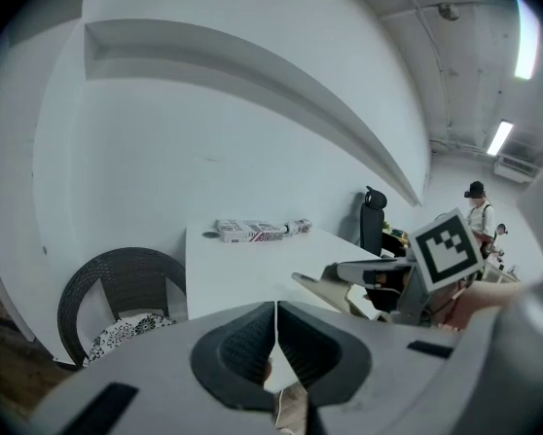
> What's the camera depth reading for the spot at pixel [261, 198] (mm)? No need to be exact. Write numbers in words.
Seven hundred nineteen millimetres
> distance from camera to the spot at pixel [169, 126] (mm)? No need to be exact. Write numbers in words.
Four hundred forty-two millimetres
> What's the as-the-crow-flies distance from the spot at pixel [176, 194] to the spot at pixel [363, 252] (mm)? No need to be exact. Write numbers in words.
Nine hundred seven millimetres
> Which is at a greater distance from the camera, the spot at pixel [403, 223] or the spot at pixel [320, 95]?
The spot at pixel [403, 223]
